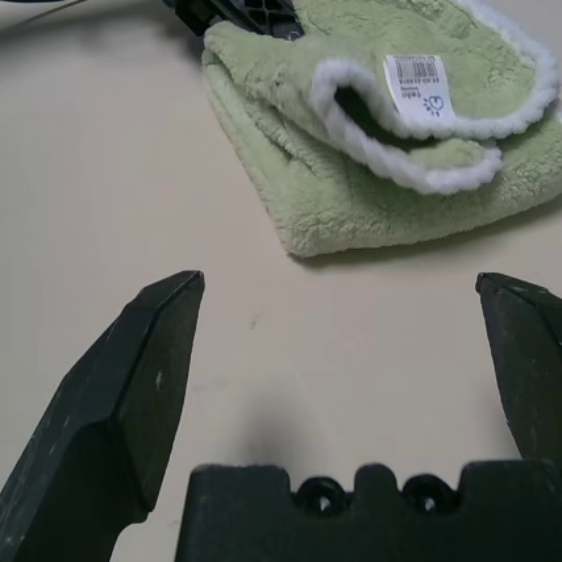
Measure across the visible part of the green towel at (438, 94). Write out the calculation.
True size ≈ 13.3 cm
Edges: (243, 160), (551, 57)
Size in the image = √((551 - 243)² + (160 - 57)²) = 325 px
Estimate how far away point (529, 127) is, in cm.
19.9
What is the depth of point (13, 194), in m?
0.220
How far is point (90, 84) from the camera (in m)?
0.281
